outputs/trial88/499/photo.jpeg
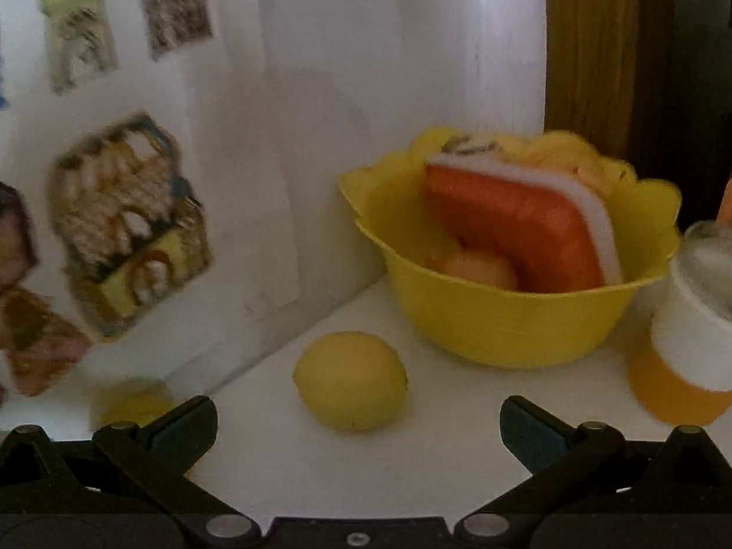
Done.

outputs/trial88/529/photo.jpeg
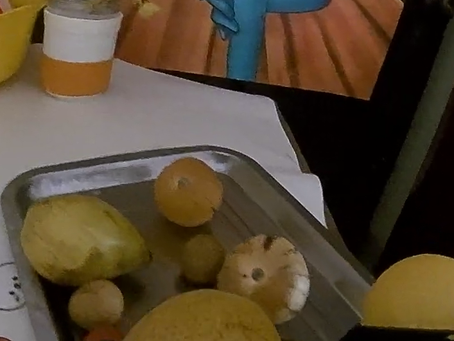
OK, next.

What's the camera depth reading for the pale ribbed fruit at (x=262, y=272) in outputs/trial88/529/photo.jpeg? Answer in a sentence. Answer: The camera is 25.3 centimetres from the pale ribbed fruit at (x=262, y=272) in outputs/trial88/529/photo.jpeg.
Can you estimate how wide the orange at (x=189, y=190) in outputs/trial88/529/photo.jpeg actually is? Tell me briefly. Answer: 4.6 centimetres wide.
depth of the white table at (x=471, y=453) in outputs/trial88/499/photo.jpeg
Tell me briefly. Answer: Estimated at 22.8 centimetres.
